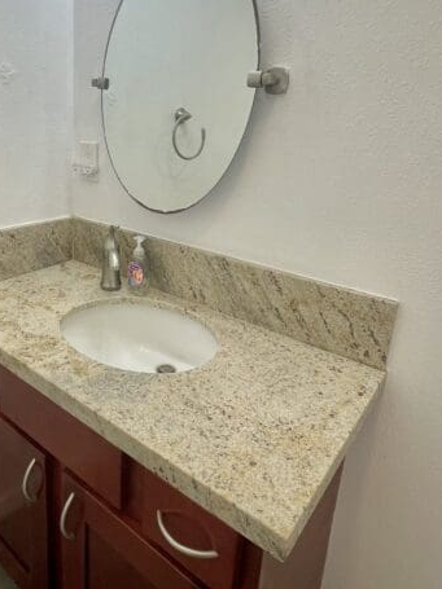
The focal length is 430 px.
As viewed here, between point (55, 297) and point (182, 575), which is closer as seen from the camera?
point (182, 575)

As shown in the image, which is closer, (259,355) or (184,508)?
(184,508)

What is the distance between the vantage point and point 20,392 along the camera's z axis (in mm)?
927

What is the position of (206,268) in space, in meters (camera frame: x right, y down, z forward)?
(-0.04, -0.07, 1.09)

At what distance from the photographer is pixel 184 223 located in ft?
3.62

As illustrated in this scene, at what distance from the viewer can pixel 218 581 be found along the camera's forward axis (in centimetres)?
70

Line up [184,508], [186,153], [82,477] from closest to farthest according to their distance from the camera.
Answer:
1. [184,508]
2. [82,477]
3. [186,153]

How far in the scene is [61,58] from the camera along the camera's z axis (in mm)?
1134

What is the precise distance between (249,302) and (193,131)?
0.45 meters

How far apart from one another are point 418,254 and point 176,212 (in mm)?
571

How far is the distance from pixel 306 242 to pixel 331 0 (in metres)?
0.48

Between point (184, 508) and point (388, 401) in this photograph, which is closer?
point (184, 508)

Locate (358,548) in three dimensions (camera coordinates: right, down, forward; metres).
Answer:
(0.31, 0.57, 1.11)

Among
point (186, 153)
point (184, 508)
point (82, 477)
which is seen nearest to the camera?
point (184, 508)

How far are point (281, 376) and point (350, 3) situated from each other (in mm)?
728

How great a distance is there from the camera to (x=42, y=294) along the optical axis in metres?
1.12

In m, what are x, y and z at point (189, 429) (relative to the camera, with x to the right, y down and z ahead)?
(-0.05, 0.21, 0.71)

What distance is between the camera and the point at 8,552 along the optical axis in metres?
1.18

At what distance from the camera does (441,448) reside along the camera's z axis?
3.05 ft

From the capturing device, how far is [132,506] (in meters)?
0.79

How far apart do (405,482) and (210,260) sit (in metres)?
0.63

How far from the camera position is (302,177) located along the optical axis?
0.90 m

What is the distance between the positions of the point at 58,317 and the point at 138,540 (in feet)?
1.63
